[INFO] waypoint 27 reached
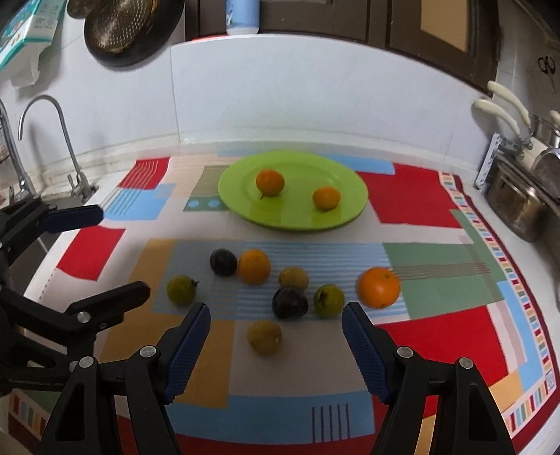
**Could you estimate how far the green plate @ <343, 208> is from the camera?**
29.8 centimeters

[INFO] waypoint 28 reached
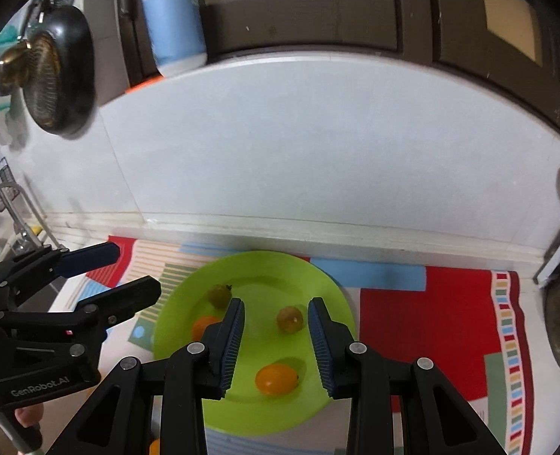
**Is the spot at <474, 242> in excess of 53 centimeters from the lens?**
Nope

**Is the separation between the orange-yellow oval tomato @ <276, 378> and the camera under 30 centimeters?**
Yep

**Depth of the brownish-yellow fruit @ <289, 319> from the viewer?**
21.7 centimeters

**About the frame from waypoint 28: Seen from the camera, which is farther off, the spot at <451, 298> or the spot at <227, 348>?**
The spot at <451, 298>

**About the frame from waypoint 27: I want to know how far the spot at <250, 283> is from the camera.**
21.0 centimeters

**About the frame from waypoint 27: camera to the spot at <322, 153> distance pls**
42.3 centimeters

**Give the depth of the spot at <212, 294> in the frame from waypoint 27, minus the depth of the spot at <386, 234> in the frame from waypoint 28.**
-5.4 centimeters

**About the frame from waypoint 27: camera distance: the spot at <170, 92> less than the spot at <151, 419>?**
Nope

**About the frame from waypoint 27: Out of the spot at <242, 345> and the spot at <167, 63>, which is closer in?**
The spot at <242, 345>

